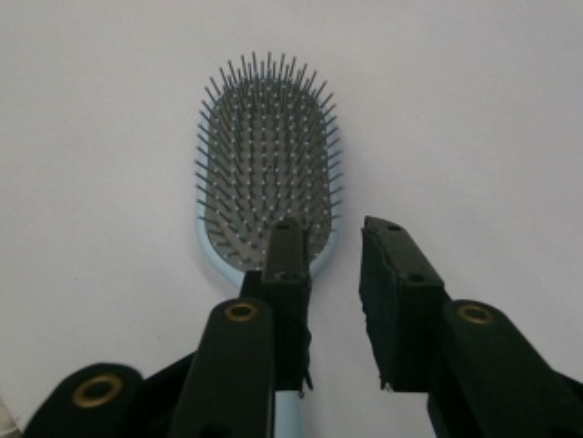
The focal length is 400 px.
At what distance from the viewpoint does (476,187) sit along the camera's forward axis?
22.3cm

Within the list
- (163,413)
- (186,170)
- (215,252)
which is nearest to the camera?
(163,413)

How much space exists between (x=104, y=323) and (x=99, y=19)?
181mm

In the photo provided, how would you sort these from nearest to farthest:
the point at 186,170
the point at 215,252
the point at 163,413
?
1. the point at 163,413
2. the point at 215,252
3. the point at 186,170

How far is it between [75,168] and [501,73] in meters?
0.260

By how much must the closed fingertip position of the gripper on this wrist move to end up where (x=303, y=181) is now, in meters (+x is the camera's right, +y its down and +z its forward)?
(-0.004, -0.025, 0.084)

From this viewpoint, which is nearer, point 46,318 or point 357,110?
point 46,318

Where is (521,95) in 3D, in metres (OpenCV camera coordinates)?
(0.144, -0.077, 0.245)

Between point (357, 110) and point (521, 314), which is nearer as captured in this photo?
point (521, 314)

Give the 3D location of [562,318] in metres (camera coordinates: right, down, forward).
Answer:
(0.141, 0.052, 0.204)

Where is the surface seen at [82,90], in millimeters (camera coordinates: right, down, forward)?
(-119, -73, 226)

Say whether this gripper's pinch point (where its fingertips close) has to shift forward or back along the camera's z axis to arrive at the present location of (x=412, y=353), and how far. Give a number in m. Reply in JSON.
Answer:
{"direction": "back", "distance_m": 0.037}

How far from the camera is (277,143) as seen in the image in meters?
0.201

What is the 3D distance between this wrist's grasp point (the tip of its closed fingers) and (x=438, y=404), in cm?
5.2

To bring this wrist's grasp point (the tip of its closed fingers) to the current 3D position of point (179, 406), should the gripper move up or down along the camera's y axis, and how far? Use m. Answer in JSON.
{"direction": "down", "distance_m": 0.018}

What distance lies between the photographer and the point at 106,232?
203mm

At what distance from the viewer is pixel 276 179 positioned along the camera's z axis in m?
0.195

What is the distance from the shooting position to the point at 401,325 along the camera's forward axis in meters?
0.075

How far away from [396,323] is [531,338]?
6.58 inches

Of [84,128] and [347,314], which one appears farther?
[84,128]

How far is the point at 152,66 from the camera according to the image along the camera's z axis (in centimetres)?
23.3

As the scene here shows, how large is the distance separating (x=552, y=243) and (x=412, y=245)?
17.2 cm

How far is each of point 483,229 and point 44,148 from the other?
0.243 m

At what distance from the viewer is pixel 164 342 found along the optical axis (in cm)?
19.0

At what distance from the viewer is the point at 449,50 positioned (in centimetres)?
25.1

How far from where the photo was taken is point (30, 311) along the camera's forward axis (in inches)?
7.47
